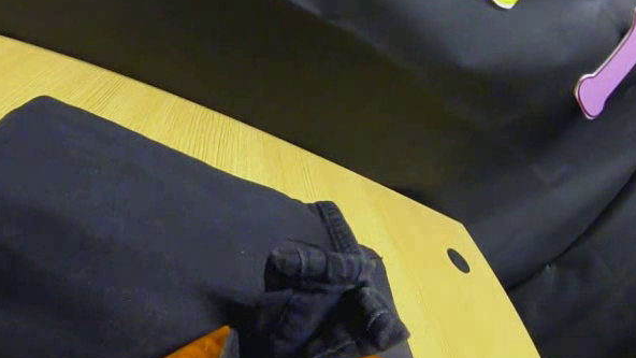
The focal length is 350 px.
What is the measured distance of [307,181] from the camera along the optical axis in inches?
17.13

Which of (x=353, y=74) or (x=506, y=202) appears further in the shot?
(x=506, y=202)

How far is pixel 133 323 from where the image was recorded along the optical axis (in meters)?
0.118

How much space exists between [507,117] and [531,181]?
22.9 centimetres

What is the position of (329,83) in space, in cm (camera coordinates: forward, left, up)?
(40.8, -1.5, 13.3)

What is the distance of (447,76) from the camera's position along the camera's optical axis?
0.419 meters

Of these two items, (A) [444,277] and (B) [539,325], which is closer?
(A) [444,277]

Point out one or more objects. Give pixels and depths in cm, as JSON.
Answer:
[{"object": "dark jeans", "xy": [81, 255], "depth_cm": 12.7}]

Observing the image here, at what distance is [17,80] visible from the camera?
245 mm

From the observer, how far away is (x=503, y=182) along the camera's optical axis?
2.011ft

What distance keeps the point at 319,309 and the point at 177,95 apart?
0.372m

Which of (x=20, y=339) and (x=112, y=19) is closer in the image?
(x=20, y=339)

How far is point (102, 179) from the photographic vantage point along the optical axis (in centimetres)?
17.3

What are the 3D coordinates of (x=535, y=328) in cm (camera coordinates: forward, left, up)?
(69.8, -59.3, -43.2)

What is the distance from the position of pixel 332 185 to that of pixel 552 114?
0.430 m

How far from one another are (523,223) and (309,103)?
64.5 cm

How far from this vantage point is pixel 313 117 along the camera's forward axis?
44.6 cm

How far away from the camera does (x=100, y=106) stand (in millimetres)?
306
